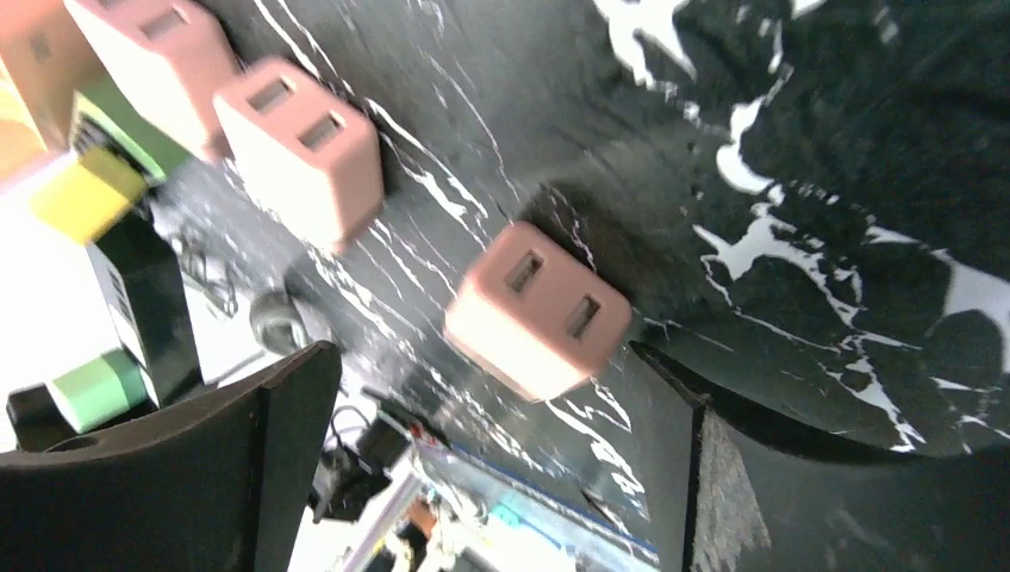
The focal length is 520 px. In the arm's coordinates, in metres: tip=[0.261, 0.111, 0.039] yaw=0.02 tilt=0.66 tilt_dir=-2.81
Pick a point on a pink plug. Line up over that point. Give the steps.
Pink plug: at (538, 310)
Spot straight below the gripper: (534, 283)
Offset right in the picture ≈ 0.013 m
Offset up in the picture ≈ 0.028 m, ignoring height (the point only appears below the landing spot because of the viewpoint)
Picture right, in the arm's axes = (cos(yaw), sin(yaw)) = (cos(0.02), sin(0.02)) = (1.000, 0.020)
Picture up, in the arm's axes = (-sin(yaw), cos(yaw)) = (-0.020, 1.000)
Move = offset right * picture right + offset up * picture up = 0.013 * (1.000, 0.020) + 0.028 * (-0.020, 1.000) = (0.012, 0.028) m
Goal = tip + move = (0.261, 0.111) + (0.012, 0.028) = (0.273, 0.139) m
Distance to move = sqrt(0.012^2 + 0.028^2) = 0.030 m
Lined up already (within 0.02 m)? 0.030 >= 0.02, so no
